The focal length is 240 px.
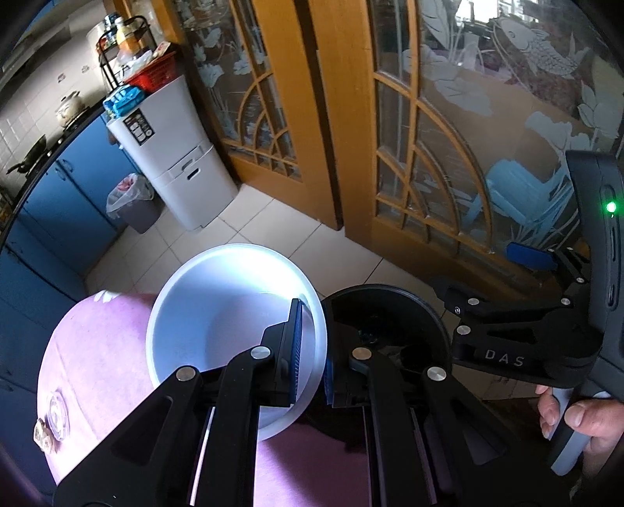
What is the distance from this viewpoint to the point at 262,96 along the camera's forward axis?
599 mm

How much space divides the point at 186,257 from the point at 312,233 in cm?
60.4

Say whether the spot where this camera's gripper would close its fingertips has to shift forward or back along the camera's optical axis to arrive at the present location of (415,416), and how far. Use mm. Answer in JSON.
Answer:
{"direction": "back", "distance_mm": 72}

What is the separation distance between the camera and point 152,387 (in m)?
0.157

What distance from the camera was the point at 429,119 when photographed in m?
0.362

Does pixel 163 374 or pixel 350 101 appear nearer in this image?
pixel 163 374

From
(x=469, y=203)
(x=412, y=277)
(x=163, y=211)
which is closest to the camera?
(x=469, y=203)

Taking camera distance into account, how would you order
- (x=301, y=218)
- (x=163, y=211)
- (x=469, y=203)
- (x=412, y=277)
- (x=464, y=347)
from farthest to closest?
(x=163, y=211) > (x=301, y=218) > (x=412, y=277) > (x=469, y=203) > (x=464, y=347)

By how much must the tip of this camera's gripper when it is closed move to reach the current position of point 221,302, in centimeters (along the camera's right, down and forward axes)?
(-5.5, -0.3, 0.9)

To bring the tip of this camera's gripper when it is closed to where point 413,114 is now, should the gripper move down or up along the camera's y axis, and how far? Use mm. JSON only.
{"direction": "up", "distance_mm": 293}

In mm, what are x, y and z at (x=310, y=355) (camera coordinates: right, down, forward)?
(-1, 56, 120)

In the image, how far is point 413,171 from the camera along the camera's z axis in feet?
1.613

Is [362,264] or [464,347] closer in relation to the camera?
[464,347]

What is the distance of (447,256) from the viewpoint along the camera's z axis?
590 mm

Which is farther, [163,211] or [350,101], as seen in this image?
[163,211]

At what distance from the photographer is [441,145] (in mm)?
393

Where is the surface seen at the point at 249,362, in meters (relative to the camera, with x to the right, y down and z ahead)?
(-0.021, 0.037, 0.072)

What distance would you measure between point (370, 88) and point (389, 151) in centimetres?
16.0

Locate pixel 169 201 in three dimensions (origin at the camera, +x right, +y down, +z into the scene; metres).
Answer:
(-0.649, -0.224, 0.944)

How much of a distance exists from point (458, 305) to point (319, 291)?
28.25 inches

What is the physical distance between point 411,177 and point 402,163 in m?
0.038

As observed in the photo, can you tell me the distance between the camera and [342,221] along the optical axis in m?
0.915

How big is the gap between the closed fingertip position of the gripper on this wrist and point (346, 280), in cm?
71.4

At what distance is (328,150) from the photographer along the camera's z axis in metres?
0.636

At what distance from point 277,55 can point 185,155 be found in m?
0.619

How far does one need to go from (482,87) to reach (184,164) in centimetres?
104.0

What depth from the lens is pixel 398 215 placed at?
0.631 metres
